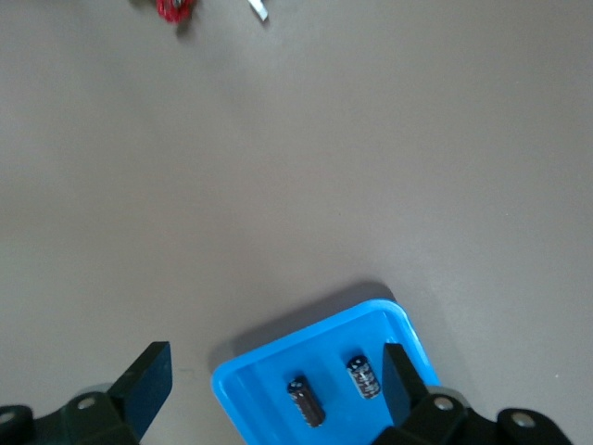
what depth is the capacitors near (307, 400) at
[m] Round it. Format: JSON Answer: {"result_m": 0.46}
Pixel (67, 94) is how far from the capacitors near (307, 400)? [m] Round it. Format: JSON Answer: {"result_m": 0.46}
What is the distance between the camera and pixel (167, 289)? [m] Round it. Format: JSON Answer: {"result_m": 0.46}
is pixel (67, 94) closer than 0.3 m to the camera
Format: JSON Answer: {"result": false}
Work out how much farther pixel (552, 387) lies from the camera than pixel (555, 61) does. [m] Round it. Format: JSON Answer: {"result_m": 0.10}
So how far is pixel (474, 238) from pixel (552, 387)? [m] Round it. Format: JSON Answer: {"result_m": 0.24}
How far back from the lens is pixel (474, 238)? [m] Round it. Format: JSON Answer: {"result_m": 0.43}
